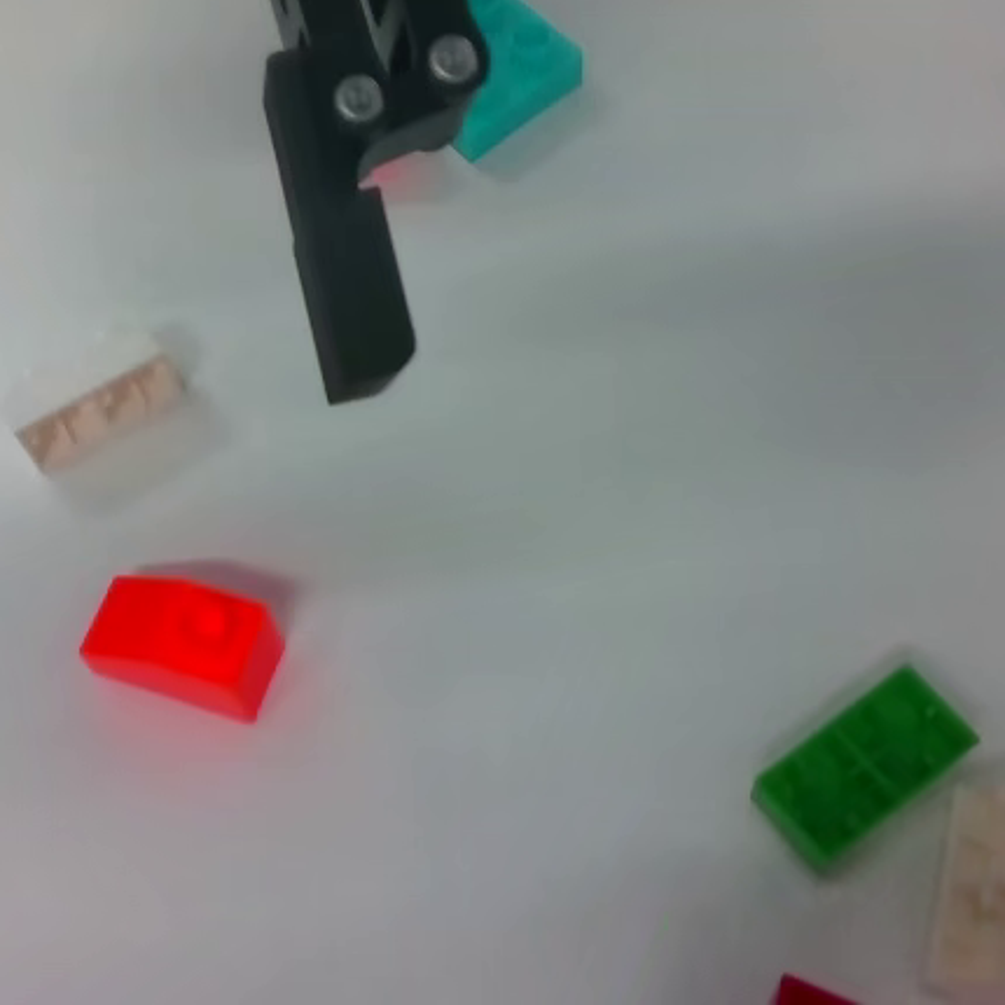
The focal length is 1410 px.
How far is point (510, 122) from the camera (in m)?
0.294
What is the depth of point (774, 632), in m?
0.241
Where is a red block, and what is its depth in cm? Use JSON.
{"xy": [185, 641], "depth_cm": 23.6}
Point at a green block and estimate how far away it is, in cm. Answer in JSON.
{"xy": [861, 770], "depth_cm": 22.2}
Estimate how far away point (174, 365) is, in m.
0.271
